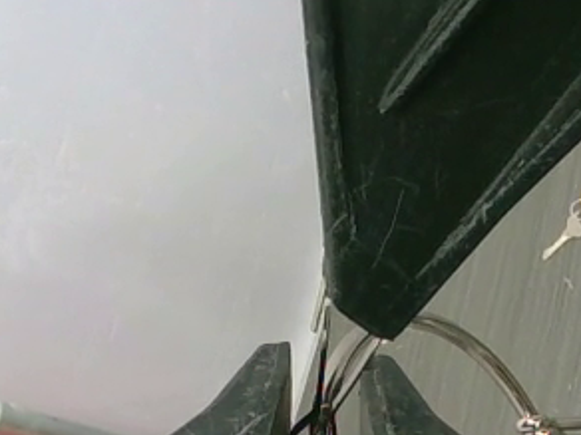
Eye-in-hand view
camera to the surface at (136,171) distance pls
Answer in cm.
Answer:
about 77.5 cm
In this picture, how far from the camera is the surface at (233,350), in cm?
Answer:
about 82.3 cm
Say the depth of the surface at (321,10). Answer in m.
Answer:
about 0.105 m
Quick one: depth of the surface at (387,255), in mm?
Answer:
about 117 mm
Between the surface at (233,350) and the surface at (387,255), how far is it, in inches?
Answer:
about 28.5 in
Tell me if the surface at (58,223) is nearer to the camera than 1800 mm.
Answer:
yep
